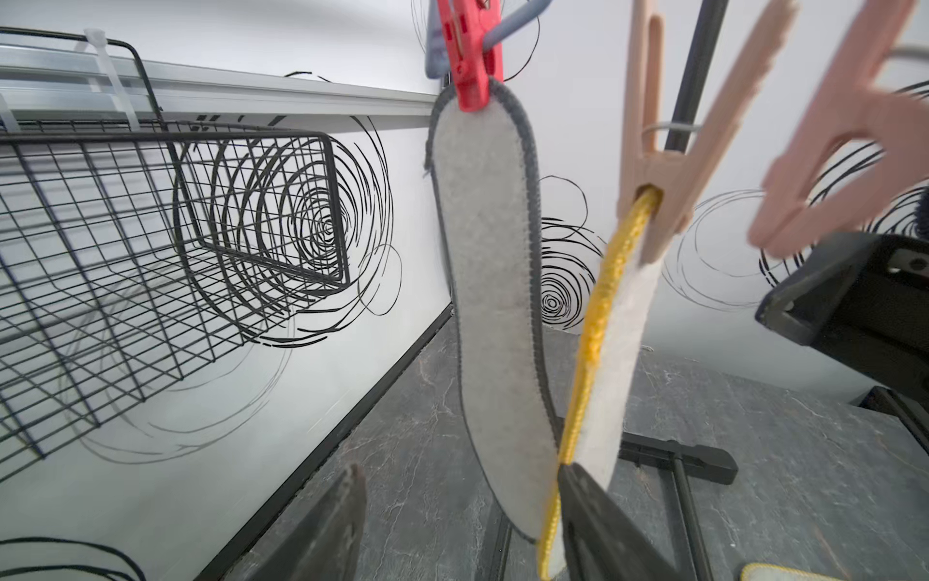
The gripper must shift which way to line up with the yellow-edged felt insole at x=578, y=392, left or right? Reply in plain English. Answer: Compared with the jaws, the yellow-edged felt insole at x=578, y=392 is off to the right.
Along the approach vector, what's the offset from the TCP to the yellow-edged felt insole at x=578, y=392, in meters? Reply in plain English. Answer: The gripper's remaining advance to be level with the yellow-edged felt insole at x=578, y=392 is 0.020 m.
